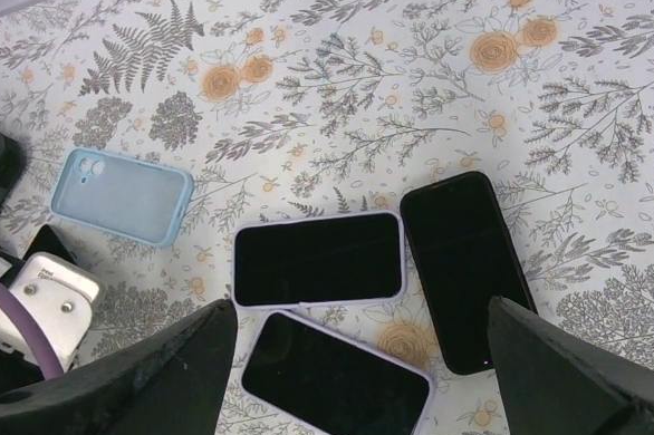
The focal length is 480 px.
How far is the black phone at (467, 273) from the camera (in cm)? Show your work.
Actual size ≈ 7.4 cm
Endpoints: (423, 288), (516, 257)
Size in the image = √((516 − 423)² + (288 − 257)²) = 98 px
Depth = focal length × actual size / size in the image = 480 × 7.4 / 98 = 36.2 cm
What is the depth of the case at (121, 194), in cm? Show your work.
Actual size ≈ 7.6 cm
Endpoints: (110, 232), (132, 159)
Size in the image = √((132 − 110)² + (232 − 159)²) = 76 px
Depth = focal length × actual size / size in the image = 480 × 7.6 / 76 = 48.0 cm
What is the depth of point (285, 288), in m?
0.404
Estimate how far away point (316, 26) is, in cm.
46.5
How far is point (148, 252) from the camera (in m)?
0.455
